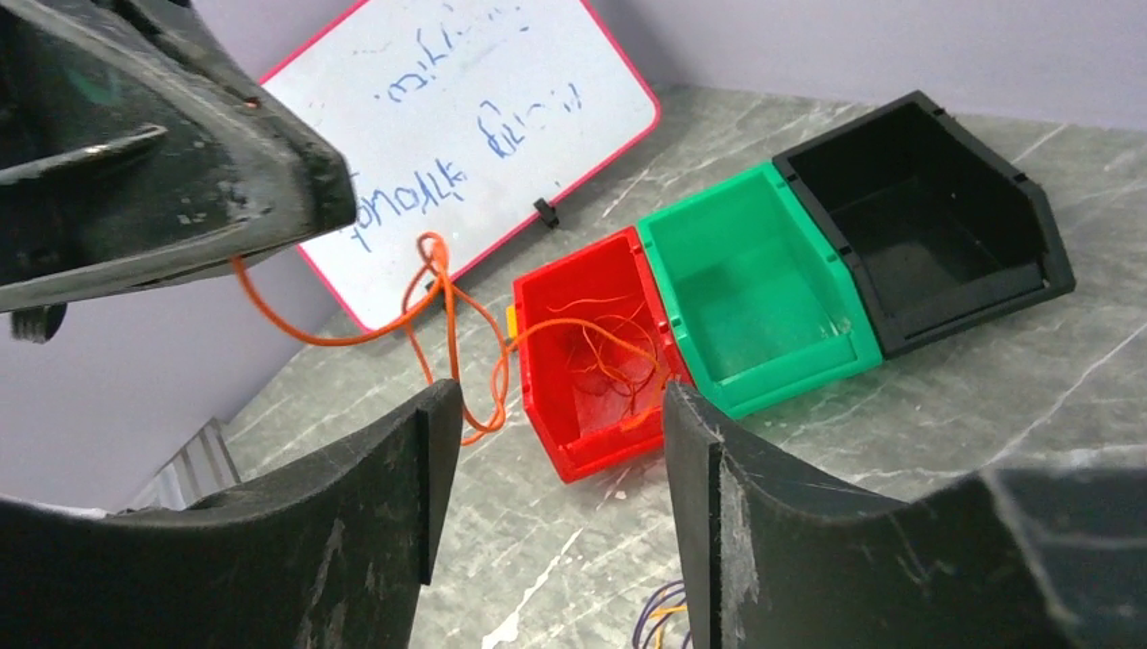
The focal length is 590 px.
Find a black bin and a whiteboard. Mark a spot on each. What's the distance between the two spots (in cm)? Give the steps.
Black bin: pixel (933, 217), depth ≈ 46.8 cm
Whiteboard: pixel (479, 100), depth ≈ 64.1 cm
Offset across the image ≈ 42.6 cm
Depth offset = 64.1 - 46.8 = 17.3 cm
Distance = √(offset across the image² + depth offset²) = √(42.6² + 17.3²) = 46.0 cm
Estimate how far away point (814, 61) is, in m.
0.592
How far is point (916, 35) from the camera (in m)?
0.502
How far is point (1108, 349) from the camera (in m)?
0.358
